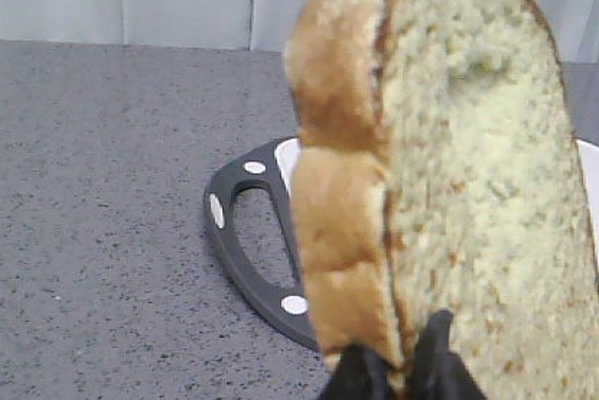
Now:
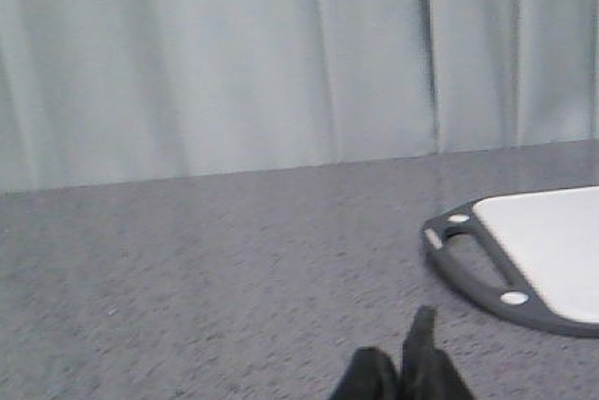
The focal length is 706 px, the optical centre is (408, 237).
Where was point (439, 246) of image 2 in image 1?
[222, 222]
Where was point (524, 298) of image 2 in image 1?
[305, 306]
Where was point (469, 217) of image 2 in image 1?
[268, 166]
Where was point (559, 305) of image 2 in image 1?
hidden
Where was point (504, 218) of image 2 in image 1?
hidden
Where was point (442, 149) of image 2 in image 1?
[254, 45]
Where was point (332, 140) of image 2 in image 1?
[117, 16]
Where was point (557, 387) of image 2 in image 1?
out of view
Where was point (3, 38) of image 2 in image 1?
out of view
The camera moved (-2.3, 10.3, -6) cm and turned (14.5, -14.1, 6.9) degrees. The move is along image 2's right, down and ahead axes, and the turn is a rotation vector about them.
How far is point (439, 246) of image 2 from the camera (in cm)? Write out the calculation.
In image 1: (222, 222)
Lens distortion: small
Corrected for the turn = (222, 222) rotated by (-14.5, 14.1, -6.9) degrees = (408, 414)
Disparity in y = 414 - 246 = 168 px
Pixels from centre = 414 - 237 = 177 px
Depth = (focal length * move down - pixels from centre * move ahead) / disparity = (706 * 10.3 - 177 * (-6)) / 168 = (7271.8 - (-1062)) / 168 = 8333.8 / 168 = 49.6 cm
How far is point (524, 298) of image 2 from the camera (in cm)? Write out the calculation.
In image 1: (305, 306)
Lens distortion: small
Corrected for the turn = (305, 306) rotated by (-14.5, 14.1, -6.9) degrees = (500, 497)
Disparity in y = 497 - 298 = 199 px
Pixels from centre = 497 - 237 = 260 px
Depth = (focal length * move down - pixels from centre * move ahead) / disparity = (706 * 10.3 - 260 * (-6)) / 199 = (7271.8 - (-1560)) / 199 = 8831.8 / 199 = 44.4 cm
